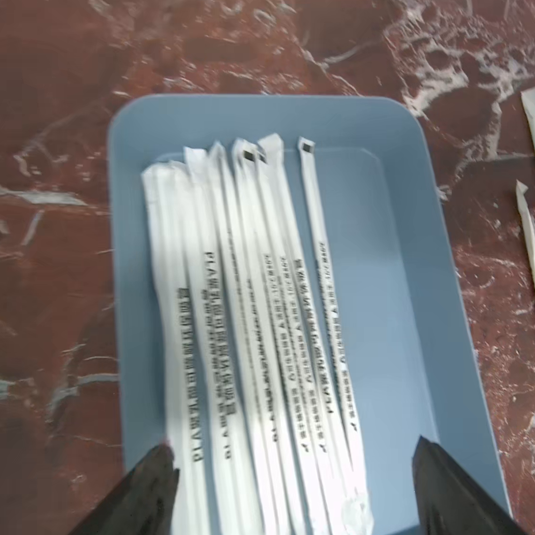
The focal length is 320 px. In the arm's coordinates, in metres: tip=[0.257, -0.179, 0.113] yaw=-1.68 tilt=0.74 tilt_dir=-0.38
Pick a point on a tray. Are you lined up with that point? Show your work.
Tray: at (417, 387)
Going straight down, the gripper lands at: (256, 409)
Offset right in the image ≈ 0.106 m
Offset up in the image ≈ 0.009 m
Image right, in the arm's axes = (cos(yaw), sin(yaw)) = (cos(-1.68), sin(-1.68)) = (-0.109, -0.994)
Image up, in the arm's axes = (-sin(yaw), cos(yaw)) = (0.994, -0.109)
Move = offset right · image right + offset up · image up = 0.106 · (-0.109, -0.994) + 0.009 · (0.994, -0.109) = (-0.003, -0.106) m
Target = tip + move = (0.257, -0.179) + (-0.003, -0.106) = (0.254, -0.285) m
Length of the move = √((-0.003)² + (-0.106)²) = 0.106 m
Lined up (within 0.02 m)? 0.106 ≥ 0.02, so no
